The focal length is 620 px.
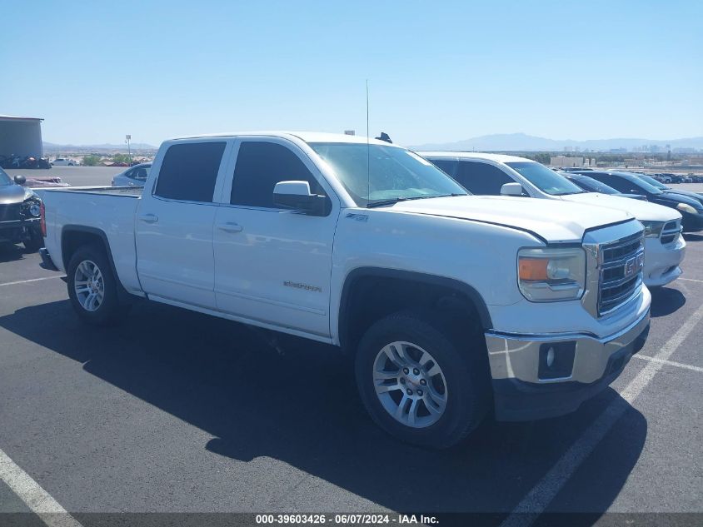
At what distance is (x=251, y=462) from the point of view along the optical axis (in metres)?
3.85

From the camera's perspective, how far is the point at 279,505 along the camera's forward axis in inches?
133

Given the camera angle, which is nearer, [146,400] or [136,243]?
[146,400]

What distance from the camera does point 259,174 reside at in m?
5.12

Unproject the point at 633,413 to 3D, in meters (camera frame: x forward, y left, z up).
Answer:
(4.57, -2.08, -1.11)

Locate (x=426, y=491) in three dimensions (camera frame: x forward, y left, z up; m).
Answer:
(3.55, -0.43, -1.31)

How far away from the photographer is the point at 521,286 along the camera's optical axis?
360 cm

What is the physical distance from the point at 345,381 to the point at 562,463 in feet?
6.42

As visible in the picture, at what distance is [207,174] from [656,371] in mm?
4307

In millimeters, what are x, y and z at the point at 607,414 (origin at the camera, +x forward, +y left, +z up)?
(4564, -1885, -1109)

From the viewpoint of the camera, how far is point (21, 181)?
37.4 ft

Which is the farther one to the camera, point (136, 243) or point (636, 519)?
point (136, 243)

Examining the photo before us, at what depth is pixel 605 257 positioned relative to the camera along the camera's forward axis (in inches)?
152

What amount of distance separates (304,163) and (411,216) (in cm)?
114

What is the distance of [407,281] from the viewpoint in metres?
4.18

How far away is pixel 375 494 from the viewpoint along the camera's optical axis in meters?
3.52

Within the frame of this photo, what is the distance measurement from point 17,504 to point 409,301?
2.67 metres

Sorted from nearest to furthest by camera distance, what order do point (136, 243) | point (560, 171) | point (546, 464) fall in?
point (546, 464), point (136, 243), point (560, 171)

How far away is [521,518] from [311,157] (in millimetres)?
2881

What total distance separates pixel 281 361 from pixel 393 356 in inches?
71.7

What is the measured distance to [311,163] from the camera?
4742mm

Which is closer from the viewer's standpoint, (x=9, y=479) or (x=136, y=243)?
(x=9, y=479)

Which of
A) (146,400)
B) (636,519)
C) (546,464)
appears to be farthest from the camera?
(146,400)
